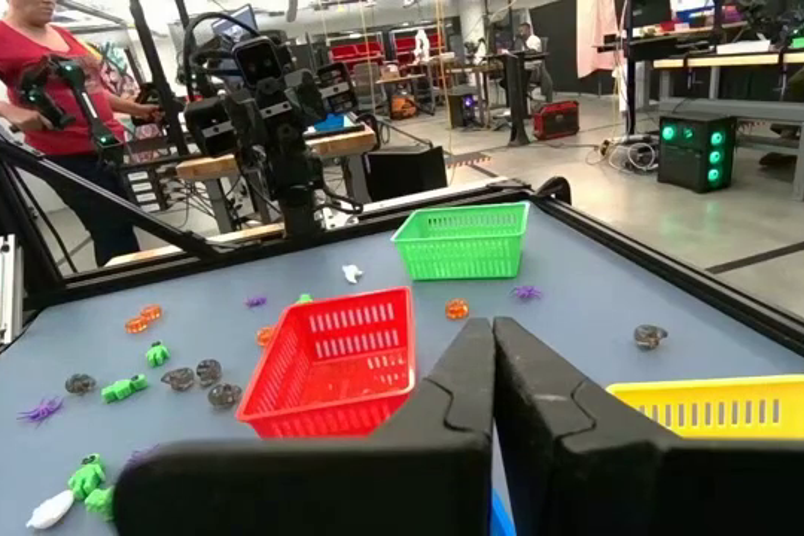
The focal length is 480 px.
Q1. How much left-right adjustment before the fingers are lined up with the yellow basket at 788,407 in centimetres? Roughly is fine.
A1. Right: 17 cm.

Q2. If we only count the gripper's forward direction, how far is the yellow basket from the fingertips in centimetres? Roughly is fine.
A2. ~11 cm.

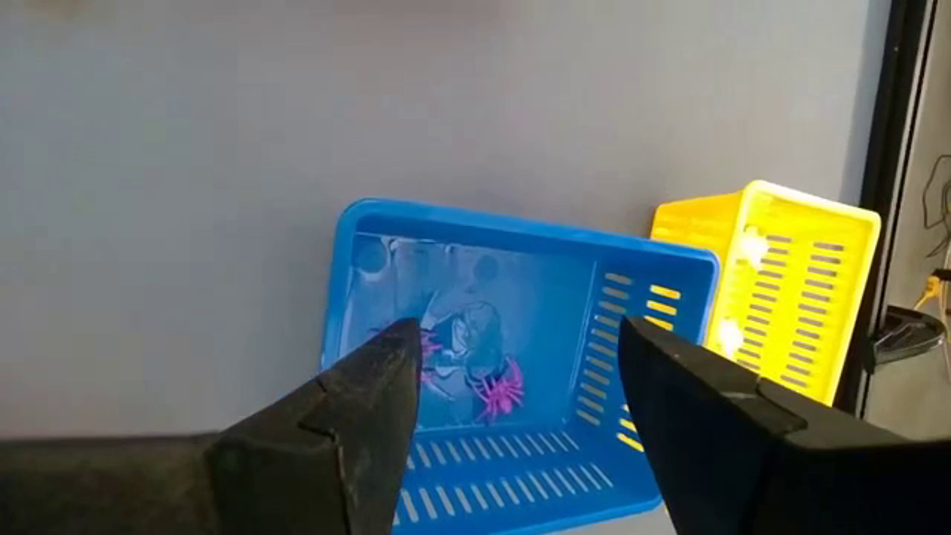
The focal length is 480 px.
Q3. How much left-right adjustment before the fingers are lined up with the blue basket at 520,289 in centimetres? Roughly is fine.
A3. Right: 1 cm.

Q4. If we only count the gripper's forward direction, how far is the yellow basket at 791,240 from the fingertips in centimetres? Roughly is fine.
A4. ~17 cm.

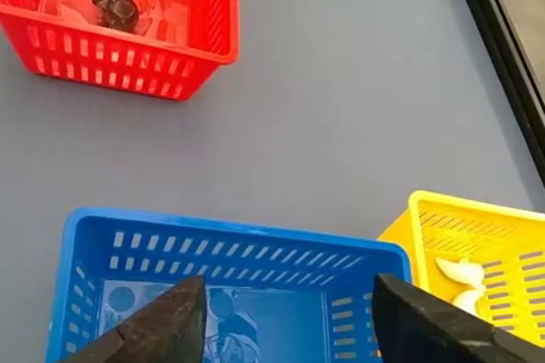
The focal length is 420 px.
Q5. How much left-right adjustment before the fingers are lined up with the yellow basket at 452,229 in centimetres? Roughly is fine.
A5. Right: 11 cm.

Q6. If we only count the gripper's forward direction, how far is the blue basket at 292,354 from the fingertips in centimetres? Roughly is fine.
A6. ~9 cm.

